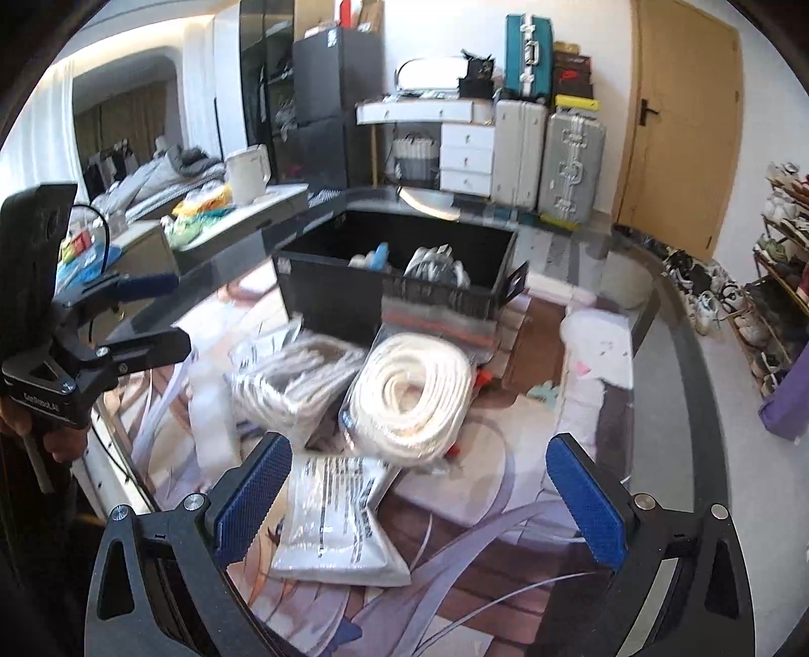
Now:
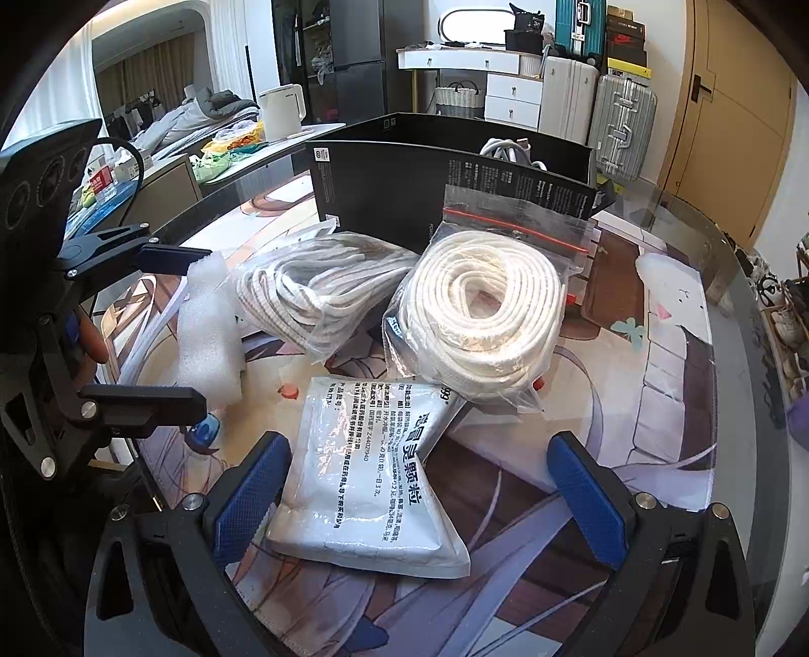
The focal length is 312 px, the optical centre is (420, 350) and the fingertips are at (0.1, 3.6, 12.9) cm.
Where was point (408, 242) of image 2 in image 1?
[358, 338]
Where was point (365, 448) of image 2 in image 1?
[334, 503]
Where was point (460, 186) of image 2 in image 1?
[393, 298]
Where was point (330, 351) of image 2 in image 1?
[305, 438]
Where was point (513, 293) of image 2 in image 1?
[428, 390]
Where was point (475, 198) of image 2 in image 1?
[405, 306]
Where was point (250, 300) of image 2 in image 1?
[244, 404]
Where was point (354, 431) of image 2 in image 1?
[326, 491]
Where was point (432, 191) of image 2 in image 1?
[373, 299]
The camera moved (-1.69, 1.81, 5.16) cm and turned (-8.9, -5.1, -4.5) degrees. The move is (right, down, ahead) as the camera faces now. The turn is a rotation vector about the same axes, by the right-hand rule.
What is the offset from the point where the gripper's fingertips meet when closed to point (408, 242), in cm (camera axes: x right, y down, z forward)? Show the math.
Match in image 1: (358, 338)
Lens distortion: too large to triangulate
Depth by eye ~ 18.7 cm
Right of the camera ~ -0.7 cm
Down from the camera ~ -6.7 cm
From the fingertips = (right, down, depth) - fingertips = (-0.7, -6.7, 18.7) - (0.1, 3.6, 12.9) = (-0.8, -10.3, 5.8) cm
Between the fingers? no
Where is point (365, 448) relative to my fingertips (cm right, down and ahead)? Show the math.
Match in image 1: (334, 503)
Lens distortion: too large to triangulate
Depth by eye ~ 11.0 cm
Right of the camera ~ -2.0 cm
Down from the camera ~ 3.6 cm
From the fingertips = (right, down, depth) - fingertips = (-2.0, 3.6, 11.0) - (0.1, 3.6, 12.9) = (-2.1, 0.0, -1.9) cm
Between the fingers? maybe
